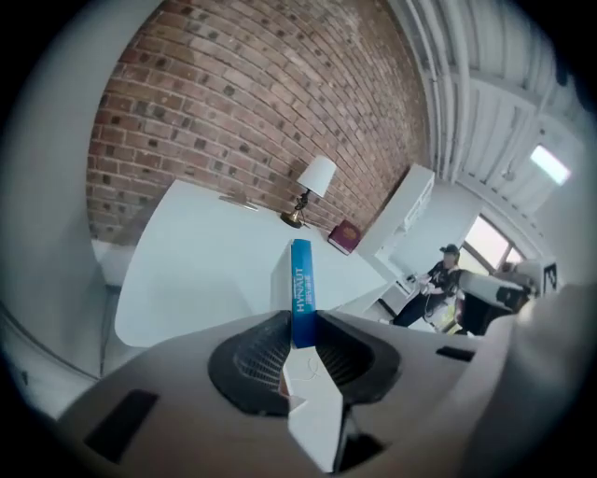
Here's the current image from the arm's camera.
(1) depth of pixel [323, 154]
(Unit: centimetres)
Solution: 73.2
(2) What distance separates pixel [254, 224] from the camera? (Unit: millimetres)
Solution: 517
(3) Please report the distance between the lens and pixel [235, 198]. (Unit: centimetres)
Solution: 57.5
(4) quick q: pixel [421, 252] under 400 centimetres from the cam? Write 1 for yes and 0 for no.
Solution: 1
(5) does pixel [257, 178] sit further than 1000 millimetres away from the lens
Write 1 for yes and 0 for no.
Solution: 0
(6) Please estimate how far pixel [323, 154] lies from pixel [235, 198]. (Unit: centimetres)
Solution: 54.5
